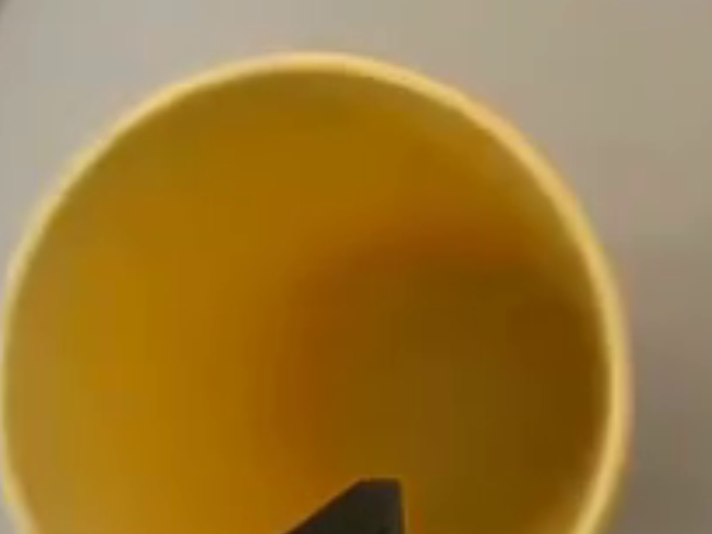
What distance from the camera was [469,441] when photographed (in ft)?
0.73

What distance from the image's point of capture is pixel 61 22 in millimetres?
277

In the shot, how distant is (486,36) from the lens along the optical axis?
0.25 m

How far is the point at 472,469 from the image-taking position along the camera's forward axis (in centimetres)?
22.2

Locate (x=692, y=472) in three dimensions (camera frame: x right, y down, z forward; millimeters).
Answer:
(69, 42, 223)

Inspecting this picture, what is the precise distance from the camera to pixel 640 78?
23.8 centimetres

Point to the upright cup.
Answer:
[305,368]

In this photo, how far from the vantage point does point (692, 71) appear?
235mm

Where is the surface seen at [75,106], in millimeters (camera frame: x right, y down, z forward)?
(-64, -37, 272)

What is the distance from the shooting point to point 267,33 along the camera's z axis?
26.2cm

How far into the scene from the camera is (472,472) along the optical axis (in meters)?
0.22
